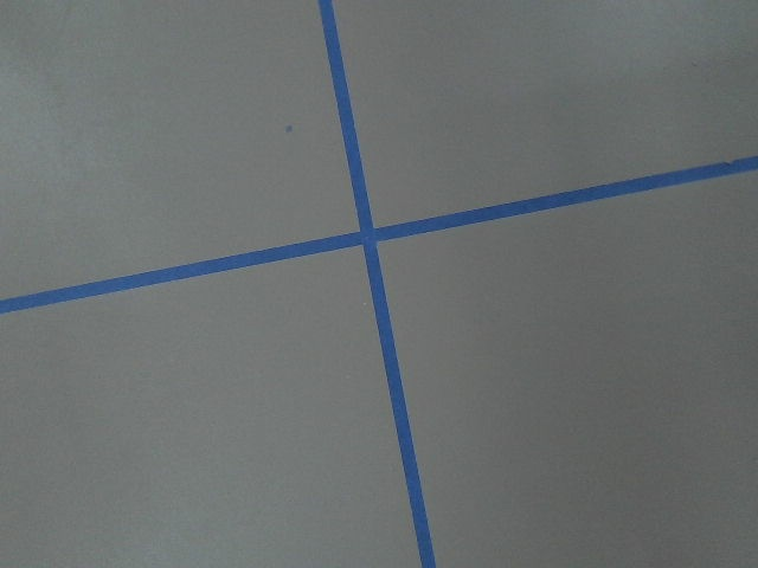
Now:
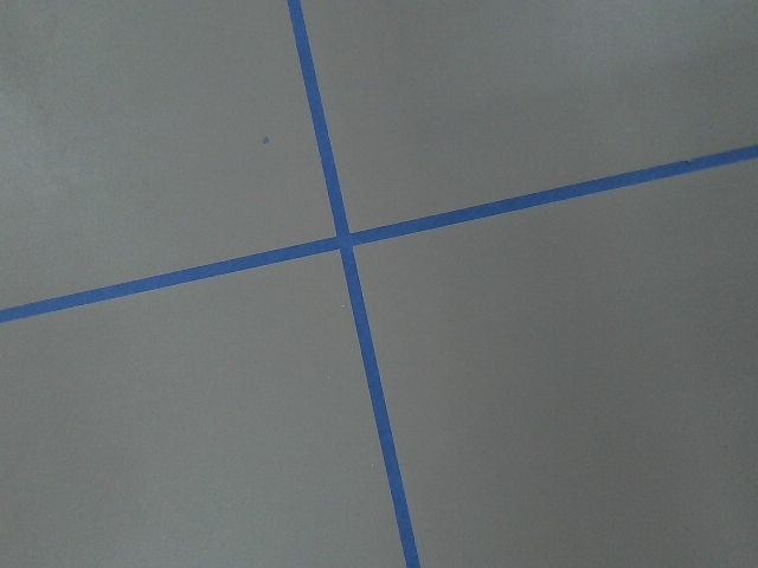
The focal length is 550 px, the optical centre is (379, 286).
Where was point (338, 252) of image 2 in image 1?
[361, 248]
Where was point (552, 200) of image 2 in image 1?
[585, 200]
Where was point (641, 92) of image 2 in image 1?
[681, 90]
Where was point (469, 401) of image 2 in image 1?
[492, 405]
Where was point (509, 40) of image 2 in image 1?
[546, 32]
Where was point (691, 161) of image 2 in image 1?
[730, 163]
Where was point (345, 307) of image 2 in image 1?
[367, 304]
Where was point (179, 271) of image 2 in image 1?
[196, 263]
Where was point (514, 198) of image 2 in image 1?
[546, 196]
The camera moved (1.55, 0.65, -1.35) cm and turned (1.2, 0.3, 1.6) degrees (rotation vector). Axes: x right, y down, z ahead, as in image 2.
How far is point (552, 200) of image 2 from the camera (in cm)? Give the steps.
Match in image 1: (585, 200)
Lens distortion: small
Corrected for the turn = (585, 200) rotated by (-1.2, -0.3, -1.6) degrees = (579, 206)
Parallax in x = 579 − 552 = 27 px
Pixels from centre = 579 − 379 = 200 px
Depth = (focal length × move right − pixels from centre × move ahead) ÷ parallax = (550 × 1.55 − 200 × (-1.35)) ÷ 27 = (852.5 − (-270)) ÷ 27 = 1122.5 ÷ 27 = 41.6 cm
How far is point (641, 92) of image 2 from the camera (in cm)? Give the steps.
Match in image 1: (681, 90)
Lens distortion: small
Corrected for the turn = (681, 90) rotated by (-1.2, -0.3, -1.6) degrees = (670, 95)
Parallax in x = 670 − 641 = 29 px
Pixels from centre = 670 − 379 = 291 px
Depth = (focal length × move right − pixels from centre × move ahead) ÷ parallax = (550 × 1.55 − 291 × (-1.35)) ÷ 29 = (852.5 − (-392.85)) ÷ 29 = 1245.35 ÷ 29 = 42.9 cm
